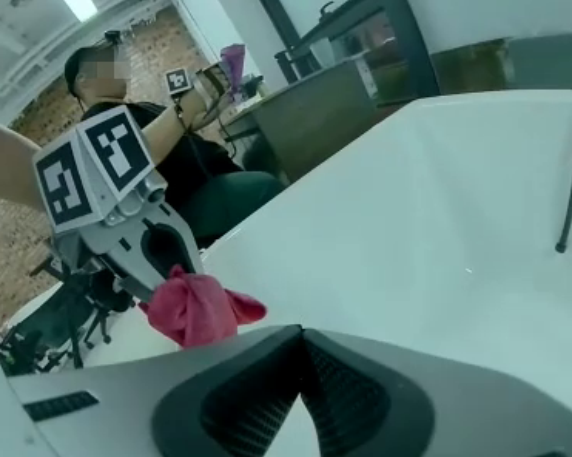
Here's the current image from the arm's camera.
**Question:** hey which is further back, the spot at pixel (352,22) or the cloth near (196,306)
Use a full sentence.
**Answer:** Comparing how far the spot at pixel (352,22) and the cloth near (196,306) are from the camera, the farther is the spot at pixel (352,22).

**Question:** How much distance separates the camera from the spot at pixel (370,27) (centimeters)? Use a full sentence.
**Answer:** The distance from the camera to the spot at pixel (370,27) is 90.3 cm.

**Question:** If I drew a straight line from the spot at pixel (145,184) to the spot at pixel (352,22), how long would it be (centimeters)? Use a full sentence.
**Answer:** The straight-line distance between the spot at pixel (145,184) and the spot at pixel (352,22) is 132.0 cm.

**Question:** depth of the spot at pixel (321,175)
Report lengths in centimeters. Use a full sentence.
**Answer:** The spot at pixel (321,175) appears at a camera distance of 46.5 cm.

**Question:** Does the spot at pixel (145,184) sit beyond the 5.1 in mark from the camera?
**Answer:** yes

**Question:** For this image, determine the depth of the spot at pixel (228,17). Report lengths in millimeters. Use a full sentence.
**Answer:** The distance from the camera to the spot at pixel (228,17) is 1260 mm.

